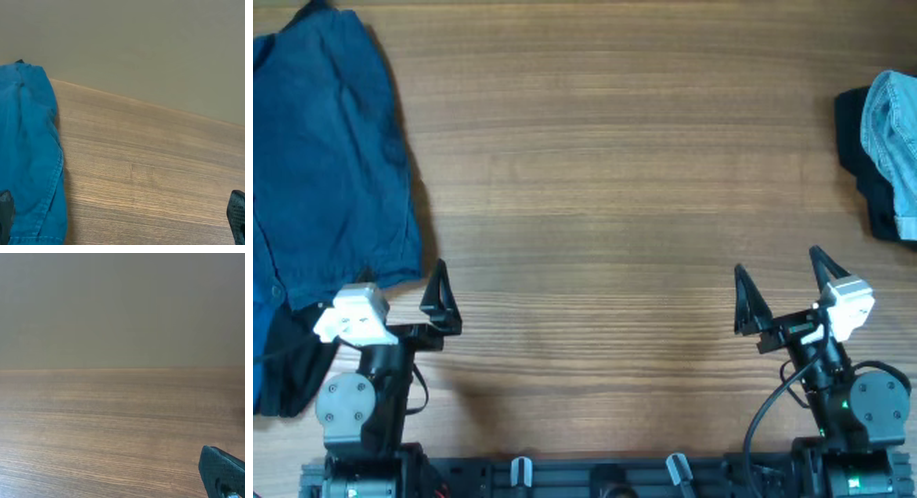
- the spot at pixel (174, 362) depth (from camera): 613 mm
- the plain wall at (101, 308) camera range: 573 mm
- closer: the spot at pixel (165, 384) or the spot at pixel (2, 446): the spot at pixel (2, 446)
- depth to the spot at pixel (30, 285): 571 mm
- real distance the spot at pixel (165, 384) to the plain wall at (101, 308): 254 mm
- distance camera to the spot at pixel (186, 462): 325 mm
- shallower of the spot at pixel (127, 318) and the spot at pixel (134, 463): the spot at pixel (134, 463)
- the spot at pixel (174, 362) to the spot at pixel (186, 462) straight line: 332 mm
